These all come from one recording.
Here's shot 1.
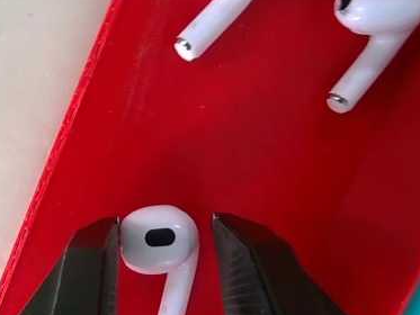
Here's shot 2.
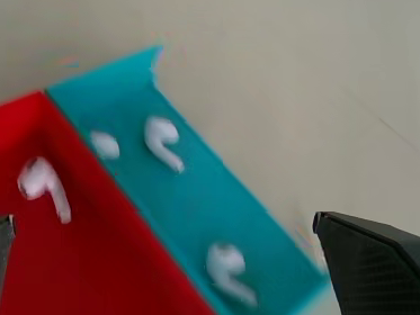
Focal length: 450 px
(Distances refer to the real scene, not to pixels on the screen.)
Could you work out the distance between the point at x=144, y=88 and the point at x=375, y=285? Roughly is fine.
23 cm
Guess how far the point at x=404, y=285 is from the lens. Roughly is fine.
7 cm
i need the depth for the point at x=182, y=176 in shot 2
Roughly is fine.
26 cm
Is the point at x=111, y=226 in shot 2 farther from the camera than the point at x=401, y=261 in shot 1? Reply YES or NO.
YES
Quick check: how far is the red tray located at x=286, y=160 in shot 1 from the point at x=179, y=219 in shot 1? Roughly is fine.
3 cm
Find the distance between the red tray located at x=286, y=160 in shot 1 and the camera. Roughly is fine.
12 cm
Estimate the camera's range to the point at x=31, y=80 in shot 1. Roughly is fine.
10 cm
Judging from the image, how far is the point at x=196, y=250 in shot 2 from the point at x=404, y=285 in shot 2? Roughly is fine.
16 cm
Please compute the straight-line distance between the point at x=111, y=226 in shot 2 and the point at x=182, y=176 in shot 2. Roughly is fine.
6 cm
